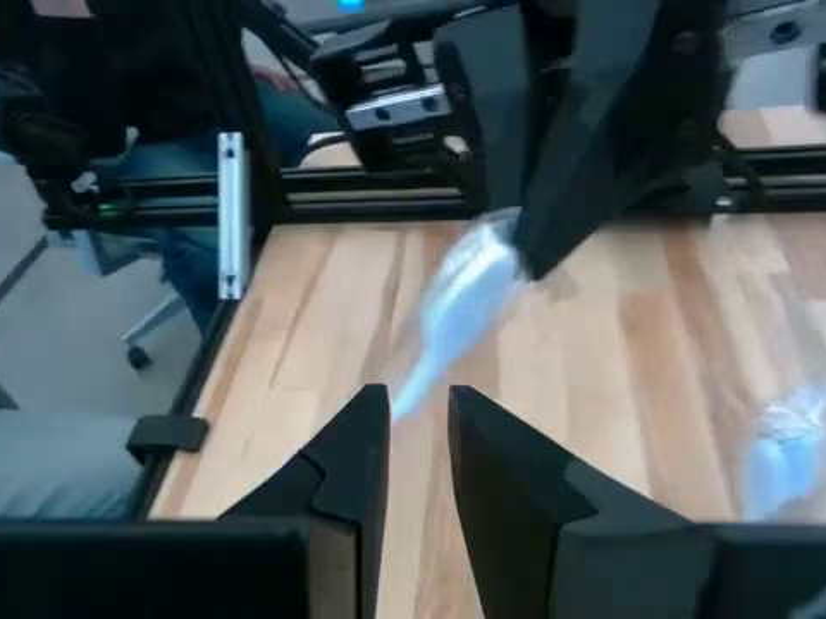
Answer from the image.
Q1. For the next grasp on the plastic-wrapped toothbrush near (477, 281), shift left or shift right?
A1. right

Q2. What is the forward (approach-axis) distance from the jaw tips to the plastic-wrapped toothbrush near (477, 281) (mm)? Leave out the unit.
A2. 24

